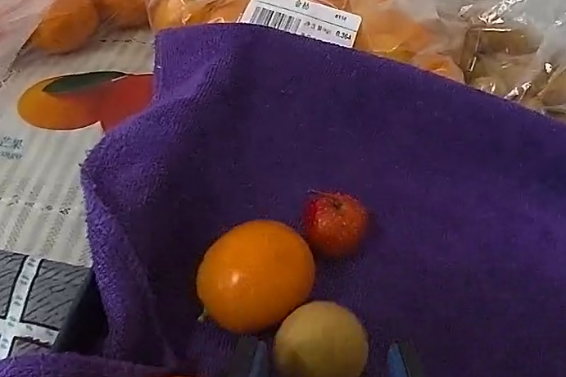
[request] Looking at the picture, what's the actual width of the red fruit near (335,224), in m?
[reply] 0.023
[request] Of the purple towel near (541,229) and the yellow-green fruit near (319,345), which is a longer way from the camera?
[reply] purple towel
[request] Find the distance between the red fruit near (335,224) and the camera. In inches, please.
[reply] 6.6
